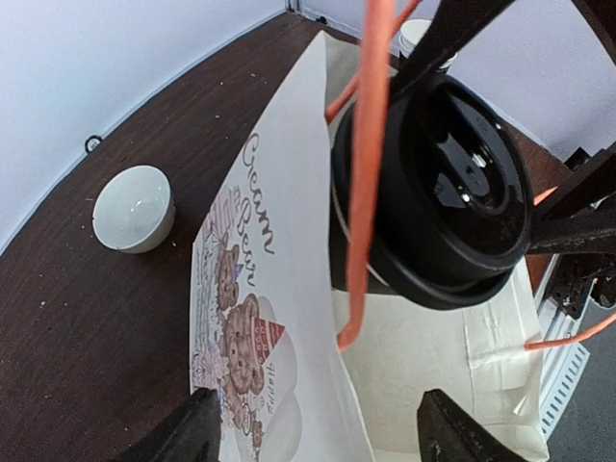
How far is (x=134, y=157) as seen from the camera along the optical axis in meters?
0.462

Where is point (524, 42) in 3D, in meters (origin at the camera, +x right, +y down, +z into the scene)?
(0.345, -0.328, 0.393)

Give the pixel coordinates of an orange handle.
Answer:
[371,144]

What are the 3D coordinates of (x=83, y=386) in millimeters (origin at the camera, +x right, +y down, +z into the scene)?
(-312, 195, 327)

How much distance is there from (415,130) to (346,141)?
0.067ft

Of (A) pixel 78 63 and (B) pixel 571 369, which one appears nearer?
(B) pixel 571 369

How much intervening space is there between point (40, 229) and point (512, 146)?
2.075ft

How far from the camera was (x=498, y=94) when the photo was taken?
1.674 ft

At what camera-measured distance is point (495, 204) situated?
0.095m

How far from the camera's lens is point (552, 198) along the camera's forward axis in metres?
0.105

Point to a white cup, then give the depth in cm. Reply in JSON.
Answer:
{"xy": [134, 207], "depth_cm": 39.6}

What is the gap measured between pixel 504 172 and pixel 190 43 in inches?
25.80

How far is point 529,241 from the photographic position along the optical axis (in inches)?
3.92

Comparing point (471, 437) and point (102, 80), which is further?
point (102, 80)

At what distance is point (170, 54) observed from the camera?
20.47 inches

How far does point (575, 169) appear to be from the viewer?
480 millimetres

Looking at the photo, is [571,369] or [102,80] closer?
[571,369]

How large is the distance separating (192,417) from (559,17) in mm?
606

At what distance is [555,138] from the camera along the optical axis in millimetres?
479
